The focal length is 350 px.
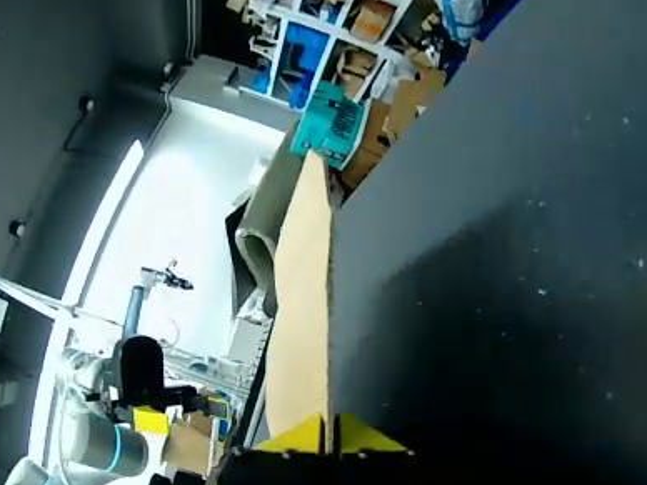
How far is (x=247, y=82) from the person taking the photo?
11.410 feet

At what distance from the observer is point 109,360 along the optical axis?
1.316 ft

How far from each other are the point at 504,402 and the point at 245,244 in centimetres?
196.0

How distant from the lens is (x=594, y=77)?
0.422 feet

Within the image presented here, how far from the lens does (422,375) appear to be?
7.68 inches

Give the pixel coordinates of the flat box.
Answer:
[305,272]

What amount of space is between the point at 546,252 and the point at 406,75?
2679mm

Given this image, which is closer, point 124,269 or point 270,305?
point 270,305

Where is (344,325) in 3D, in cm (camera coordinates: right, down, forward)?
(2.4, 9.6, 39.6)

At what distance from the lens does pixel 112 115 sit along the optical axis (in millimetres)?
3101

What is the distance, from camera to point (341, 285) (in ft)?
1.585

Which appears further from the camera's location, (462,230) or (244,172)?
(244,172)

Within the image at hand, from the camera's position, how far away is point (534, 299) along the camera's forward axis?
0.440 ft

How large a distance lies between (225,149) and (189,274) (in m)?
1.353

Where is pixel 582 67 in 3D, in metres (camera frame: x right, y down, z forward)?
(0.145, -0.105, 0.139)

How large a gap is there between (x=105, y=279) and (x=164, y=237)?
713 millimetres

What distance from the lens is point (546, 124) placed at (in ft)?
0.542

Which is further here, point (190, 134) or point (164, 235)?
point (190, 134)
